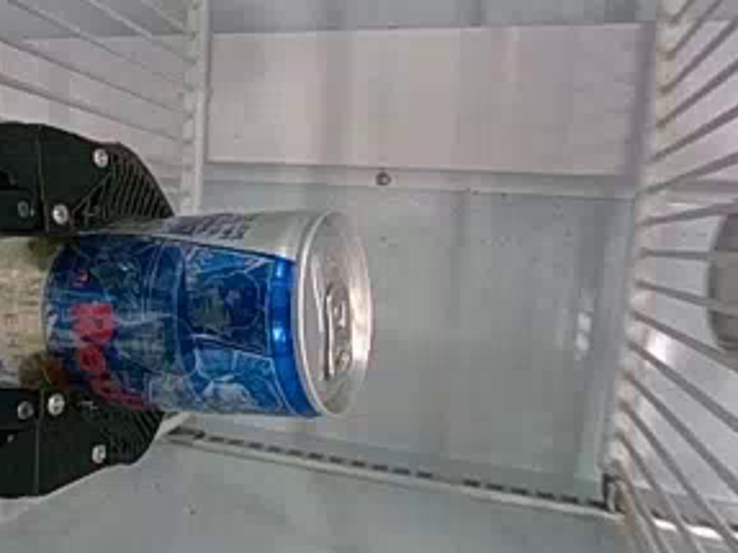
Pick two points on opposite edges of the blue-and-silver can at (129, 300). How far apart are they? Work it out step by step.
True size ≈ 4.5 cm
Edges: (129, 227), (129, 405)
Size in the image = 405 - 227 = 178 px
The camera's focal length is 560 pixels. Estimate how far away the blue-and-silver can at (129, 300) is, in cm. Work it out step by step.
Distance = focal length * true size / size in the image = 560 * 4.5 / 178 = 14.2 cm
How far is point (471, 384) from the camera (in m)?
0.366
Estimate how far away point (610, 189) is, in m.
0.327
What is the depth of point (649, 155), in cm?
29.7
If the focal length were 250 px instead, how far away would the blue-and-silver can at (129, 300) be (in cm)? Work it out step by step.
Distance = focal length * true size / size in the image = 250 * 4.5 / 178 = 6.3 cm
